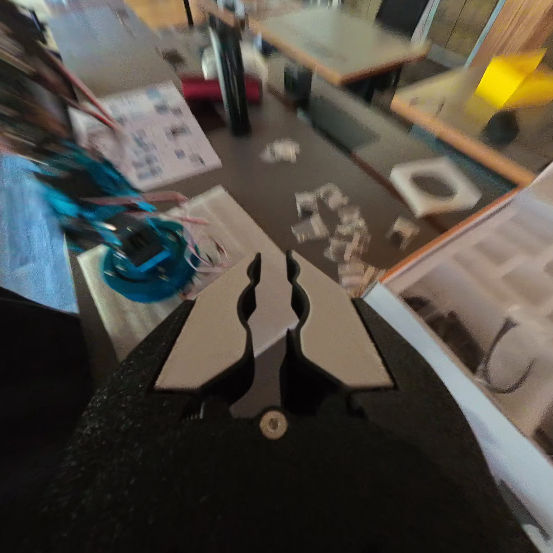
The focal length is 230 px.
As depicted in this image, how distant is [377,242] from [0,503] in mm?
501

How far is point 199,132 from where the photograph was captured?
1.843ft

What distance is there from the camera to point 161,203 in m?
0.45

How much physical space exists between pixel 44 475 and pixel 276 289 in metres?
0.30

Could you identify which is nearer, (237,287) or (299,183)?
(237,287)

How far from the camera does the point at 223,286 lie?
0.335 feet

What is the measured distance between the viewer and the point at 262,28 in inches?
69.78

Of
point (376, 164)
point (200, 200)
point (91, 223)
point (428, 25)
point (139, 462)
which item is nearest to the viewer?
point (139, 462)

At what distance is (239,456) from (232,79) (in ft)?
1.96

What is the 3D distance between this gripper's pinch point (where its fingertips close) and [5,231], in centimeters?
269.5

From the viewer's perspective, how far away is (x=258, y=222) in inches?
16.78

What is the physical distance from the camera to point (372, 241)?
0.40 m

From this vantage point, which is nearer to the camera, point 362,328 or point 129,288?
point 362,328

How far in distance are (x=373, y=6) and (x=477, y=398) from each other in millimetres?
5646

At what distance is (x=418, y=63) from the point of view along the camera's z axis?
313.5 cm

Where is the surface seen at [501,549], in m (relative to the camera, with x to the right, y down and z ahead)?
(0.036, 0.044, 0.037)

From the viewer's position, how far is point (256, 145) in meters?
0.54

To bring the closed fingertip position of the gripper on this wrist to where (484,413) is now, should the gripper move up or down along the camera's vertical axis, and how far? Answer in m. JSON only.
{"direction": "down", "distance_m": 0.146}

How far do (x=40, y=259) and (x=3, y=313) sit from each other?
2.01m

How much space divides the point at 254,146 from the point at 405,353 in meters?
0.57

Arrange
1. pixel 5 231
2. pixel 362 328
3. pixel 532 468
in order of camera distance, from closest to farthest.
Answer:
pixel 362 328 < pixel 532 468 < pixel 5 231

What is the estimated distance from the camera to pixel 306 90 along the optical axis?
24.85 inches

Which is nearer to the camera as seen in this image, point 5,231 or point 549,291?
point 549,291

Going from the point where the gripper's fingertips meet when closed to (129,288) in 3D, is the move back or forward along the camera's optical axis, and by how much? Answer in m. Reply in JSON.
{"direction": "forward", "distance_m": 0.132}

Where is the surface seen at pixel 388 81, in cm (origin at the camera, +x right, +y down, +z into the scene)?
(92.7, -161.6, 192.2)

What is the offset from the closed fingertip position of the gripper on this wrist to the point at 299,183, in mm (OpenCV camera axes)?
(49, -174, 322)

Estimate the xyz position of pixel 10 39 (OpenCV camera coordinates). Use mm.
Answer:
(-133, -119, 116)
